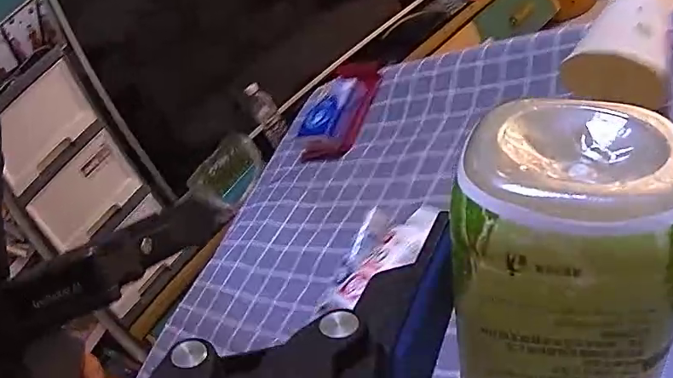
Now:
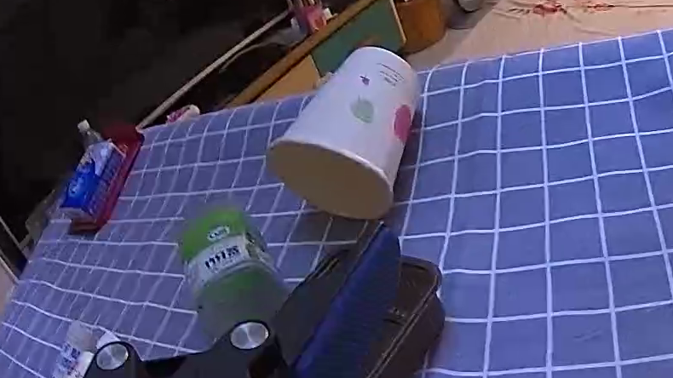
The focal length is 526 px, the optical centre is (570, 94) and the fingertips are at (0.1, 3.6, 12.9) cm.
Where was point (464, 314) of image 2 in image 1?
out of view
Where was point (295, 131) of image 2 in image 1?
[590, 47]
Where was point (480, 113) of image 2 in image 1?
out of view
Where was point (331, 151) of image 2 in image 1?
[627, 59]
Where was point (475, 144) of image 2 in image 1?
out of view
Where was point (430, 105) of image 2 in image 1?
out of view
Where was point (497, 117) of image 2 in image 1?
out of view
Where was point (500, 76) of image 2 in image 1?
out of view
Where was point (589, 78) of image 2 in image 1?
out of view
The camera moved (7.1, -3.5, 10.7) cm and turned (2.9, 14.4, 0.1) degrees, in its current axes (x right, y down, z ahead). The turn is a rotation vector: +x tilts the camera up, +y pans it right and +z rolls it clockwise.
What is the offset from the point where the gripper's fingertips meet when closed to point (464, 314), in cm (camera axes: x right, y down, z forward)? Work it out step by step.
Match in image 1: out of view, so can't triangulate
Estimated depth ≈ 21.4 cm
Right of the camera ≈ -4.7 cm
Down from the camera ≈ 9.7 cm
From the fingertips = (right, down, depth) - fingertips = (-4.7, 9.7, 21.4) - (0.1, 3.6, 12.9) = (-4.8, 6.1, 8.5) cm
Between the fingers? no
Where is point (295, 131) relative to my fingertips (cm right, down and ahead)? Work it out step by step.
Match in image 1: (590, 47)
Lens distortion: too large to triangulate
Estimated depth ≈ 25.0 cm
Right of the camera ≈ -14.6 cm
Down from the camera ≈ 2.0 cm
From the fingertips = (right, down, depth) - fingertips = (-14.6, 2.0, 25.0) - (0.1, 3.6, 12.9) = (-14.7, -1.6, 12.1) cm
Between the fingers? no
